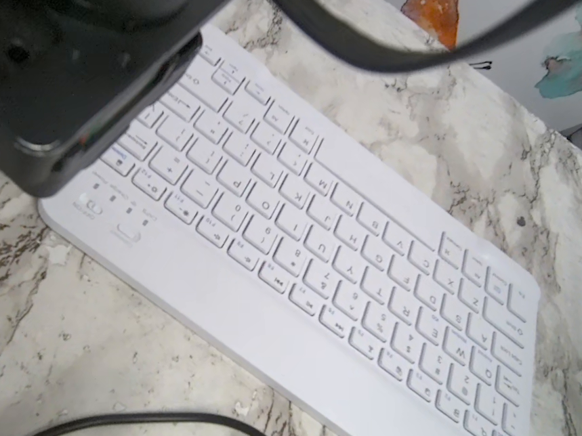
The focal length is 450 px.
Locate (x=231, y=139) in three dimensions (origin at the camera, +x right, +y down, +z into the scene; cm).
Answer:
(-3.1, -3.6, 23.1)

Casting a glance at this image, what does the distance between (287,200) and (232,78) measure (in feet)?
0.238

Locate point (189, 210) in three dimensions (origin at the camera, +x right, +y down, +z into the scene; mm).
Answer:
(-46, -3, 198)

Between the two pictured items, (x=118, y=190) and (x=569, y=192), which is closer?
(x=118, y=190)

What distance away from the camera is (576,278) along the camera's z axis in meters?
0.342

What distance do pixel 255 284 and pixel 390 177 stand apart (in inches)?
4.77

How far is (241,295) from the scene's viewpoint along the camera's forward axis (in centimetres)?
19.3

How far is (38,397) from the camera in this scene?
0.136m

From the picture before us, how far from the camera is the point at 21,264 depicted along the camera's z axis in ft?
0.503

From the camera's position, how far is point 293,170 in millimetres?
245

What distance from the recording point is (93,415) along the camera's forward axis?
0.141 metres

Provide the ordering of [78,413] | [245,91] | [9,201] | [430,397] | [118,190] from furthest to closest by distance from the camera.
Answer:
[245,91] → [430,397] → [118,190] → [9,201] → [78,413]

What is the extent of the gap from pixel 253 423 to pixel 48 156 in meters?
0.132

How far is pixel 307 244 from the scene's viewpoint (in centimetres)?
22.5

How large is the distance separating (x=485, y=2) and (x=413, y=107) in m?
0.160

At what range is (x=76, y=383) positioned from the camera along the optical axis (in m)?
0.145

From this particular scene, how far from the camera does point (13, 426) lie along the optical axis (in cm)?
12.8

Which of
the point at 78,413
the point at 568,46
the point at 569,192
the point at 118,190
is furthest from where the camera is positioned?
the point at 568,46

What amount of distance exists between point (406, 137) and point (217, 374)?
0.202 m

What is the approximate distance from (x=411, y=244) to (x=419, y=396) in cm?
7.9

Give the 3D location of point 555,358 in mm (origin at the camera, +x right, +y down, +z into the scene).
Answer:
(147, 78, 290)
